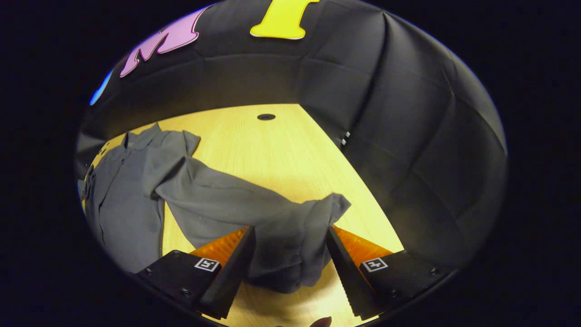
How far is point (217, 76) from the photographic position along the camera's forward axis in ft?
1.098

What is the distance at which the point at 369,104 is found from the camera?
17.27 inches

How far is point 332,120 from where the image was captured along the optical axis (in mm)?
546

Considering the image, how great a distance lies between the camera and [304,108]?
0.533 meters

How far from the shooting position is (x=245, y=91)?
1.397 ft

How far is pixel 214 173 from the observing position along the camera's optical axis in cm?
20.9

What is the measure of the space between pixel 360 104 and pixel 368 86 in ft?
0.309

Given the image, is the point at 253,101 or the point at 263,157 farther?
the point at 253,101

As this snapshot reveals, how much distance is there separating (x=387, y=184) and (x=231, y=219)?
52.7 cm

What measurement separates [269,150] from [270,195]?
12.2 centimetres

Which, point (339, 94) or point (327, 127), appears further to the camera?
point (327, 127)

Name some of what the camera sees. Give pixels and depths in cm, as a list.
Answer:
- small pale tag (346, 138): 58.3 cm
- cloth (281, 236): 14.9 cm

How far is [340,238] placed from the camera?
109 mm

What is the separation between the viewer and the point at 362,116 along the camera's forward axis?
0.481 metres

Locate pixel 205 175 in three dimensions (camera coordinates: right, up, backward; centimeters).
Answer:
(-13.8, -1.5, -20.5)

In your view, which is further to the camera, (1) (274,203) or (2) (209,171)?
(2) (209,171)

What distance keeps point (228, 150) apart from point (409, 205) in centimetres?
58.9

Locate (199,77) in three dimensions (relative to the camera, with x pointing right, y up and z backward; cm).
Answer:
(-29.7, 32.9, -31.0)
